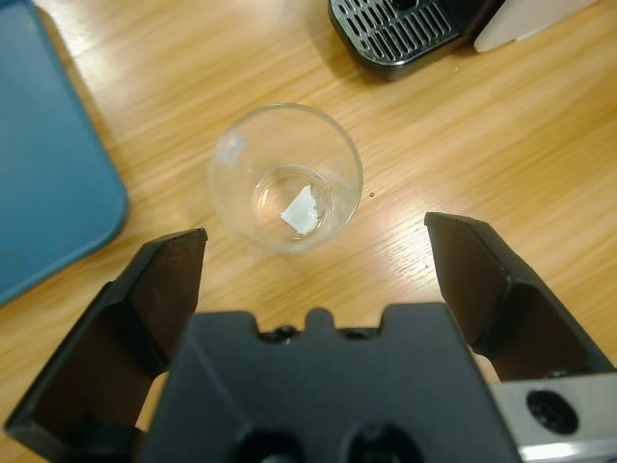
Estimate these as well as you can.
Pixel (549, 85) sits 0.230 meters from the camera.
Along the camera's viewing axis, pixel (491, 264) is 0.079 meters out.
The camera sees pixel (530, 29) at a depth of 0.221 meters.
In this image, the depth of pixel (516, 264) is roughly 0.076 meters.
